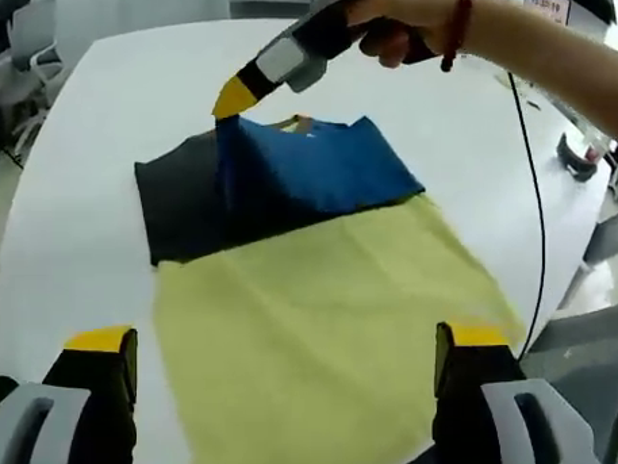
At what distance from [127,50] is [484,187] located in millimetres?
900

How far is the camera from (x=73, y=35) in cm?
128.4

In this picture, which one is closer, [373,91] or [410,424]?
[410,424]

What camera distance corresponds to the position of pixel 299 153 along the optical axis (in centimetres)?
34.8

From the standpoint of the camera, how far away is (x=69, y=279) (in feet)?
0.682

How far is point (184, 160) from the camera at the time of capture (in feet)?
1.065

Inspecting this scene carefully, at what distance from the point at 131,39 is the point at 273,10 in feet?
6.033

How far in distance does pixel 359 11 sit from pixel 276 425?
29.5 cm

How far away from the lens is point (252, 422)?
184 millimetres

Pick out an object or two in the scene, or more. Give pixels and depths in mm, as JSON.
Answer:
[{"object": "yellow-green garment", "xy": [327, 323], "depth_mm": 245}, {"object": "black template", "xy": [179, 209], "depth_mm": 280}, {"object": "white worktop", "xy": [104, 107], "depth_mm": 374}]

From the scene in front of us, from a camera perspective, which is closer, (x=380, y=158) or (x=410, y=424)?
(x=410, y=424)

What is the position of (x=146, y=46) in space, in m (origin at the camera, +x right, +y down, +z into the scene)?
(-0.432, -0.500, 0.567)

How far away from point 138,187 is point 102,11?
2404 mm

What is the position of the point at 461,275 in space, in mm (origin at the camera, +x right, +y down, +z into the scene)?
(182, 54, 304)

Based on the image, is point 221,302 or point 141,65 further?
point 141,65

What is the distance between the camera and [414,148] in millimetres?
442

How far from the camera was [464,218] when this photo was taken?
36.3 cm

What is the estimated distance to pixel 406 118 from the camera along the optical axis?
1.655ft
